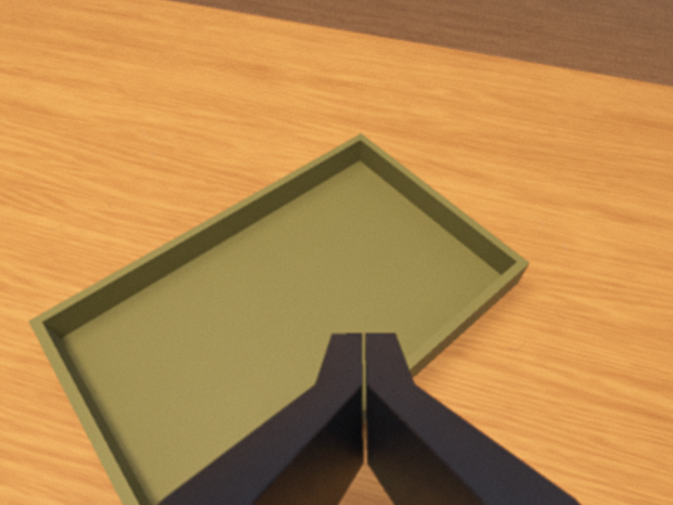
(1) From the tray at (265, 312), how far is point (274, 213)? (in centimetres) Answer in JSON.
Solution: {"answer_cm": 9.4}
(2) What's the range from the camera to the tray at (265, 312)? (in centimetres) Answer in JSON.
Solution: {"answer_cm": 34.1}
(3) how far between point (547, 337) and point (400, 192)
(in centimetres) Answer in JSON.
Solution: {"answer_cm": 16.6}
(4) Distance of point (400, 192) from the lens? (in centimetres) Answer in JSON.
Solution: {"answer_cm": 40.6}
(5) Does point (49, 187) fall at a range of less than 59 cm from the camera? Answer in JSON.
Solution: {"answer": true}
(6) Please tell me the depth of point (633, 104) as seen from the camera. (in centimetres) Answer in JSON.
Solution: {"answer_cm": 48.2}
